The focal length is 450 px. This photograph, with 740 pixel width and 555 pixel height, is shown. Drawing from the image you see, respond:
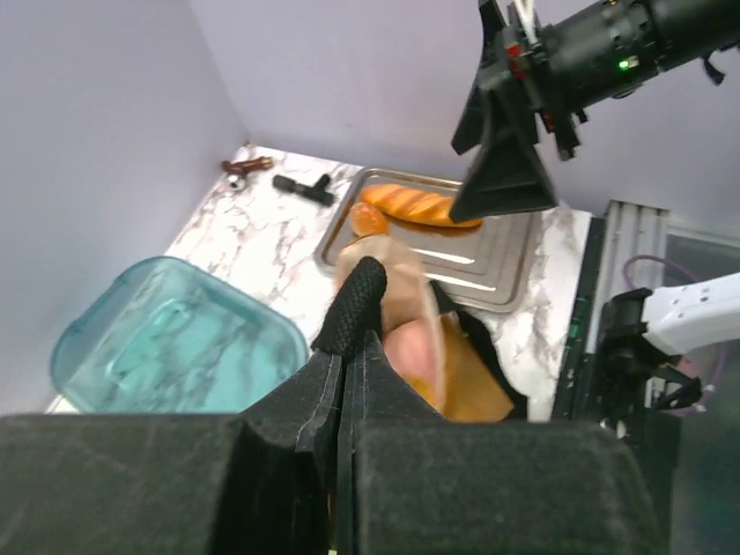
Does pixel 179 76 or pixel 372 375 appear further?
pixel 179 76

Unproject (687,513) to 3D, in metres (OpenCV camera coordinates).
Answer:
(0.371, 0.273, 0.529)

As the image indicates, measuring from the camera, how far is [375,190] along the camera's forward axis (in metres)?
0.821

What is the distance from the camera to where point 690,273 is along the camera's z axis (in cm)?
69.2

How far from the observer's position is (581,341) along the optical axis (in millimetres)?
662

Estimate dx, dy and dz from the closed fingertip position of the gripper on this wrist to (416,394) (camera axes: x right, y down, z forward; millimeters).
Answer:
(15, 4, -59)

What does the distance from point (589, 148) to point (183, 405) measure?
74.6cm

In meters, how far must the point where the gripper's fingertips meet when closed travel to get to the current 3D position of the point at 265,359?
0.589

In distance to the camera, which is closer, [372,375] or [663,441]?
[372,375]

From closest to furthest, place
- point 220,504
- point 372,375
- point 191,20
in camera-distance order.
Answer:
point 220,504 → point 372,375 → point 191,20

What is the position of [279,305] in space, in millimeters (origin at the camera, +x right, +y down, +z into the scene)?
(-157, 38, 756)

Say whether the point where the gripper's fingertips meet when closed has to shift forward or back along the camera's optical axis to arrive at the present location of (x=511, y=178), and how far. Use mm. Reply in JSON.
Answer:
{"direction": "forward", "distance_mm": 154}

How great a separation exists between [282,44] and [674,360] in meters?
0.746

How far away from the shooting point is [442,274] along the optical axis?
29.17 inches

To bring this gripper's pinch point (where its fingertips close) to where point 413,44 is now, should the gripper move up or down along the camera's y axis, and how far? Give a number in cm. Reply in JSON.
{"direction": "up", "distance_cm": 37.9}

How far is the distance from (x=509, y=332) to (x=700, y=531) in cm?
31.9

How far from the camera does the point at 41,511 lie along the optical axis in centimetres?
3.0

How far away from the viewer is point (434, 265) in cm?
75.3

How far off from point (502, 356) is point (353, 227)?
0.329 meters

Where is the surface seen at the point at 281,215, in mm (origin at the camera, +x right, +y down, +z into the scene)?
(-174, -128, 863)

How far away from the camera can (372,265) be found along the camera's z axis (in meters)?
0.132

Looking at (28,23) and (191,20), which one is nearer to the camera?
(28,23)

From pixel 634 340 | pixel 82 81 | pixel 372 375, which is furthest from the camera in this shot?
pixel 82 81

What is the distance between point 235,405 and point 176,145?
1.575 feet

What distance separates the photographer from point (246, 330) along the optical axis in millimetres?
737

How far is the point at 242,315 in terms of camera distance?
2.348ft

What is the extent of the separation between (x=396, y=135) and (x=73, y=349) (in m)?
0.650
